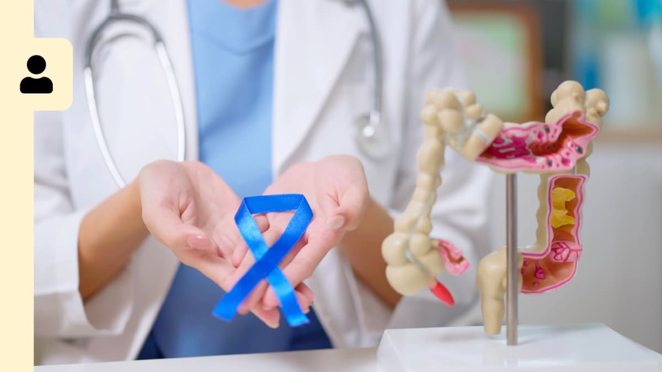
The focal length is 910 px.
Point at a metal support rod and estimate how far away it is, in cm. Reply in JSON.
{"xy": [511, 258], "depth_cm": 72.1}
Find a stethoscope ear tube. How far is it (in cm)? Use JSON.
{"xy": [170, 85], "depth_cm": 98.3}
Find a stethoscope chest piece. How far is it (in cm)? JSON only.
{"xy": [373, 136], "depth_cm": 101.4}
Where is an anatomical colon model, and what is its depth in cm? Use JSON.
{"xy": [501, 156], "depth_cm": 69.4}
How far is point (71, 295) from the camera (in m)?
0.895
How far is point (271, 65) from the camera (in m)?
1.057
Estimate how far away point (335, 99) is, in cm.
104.1
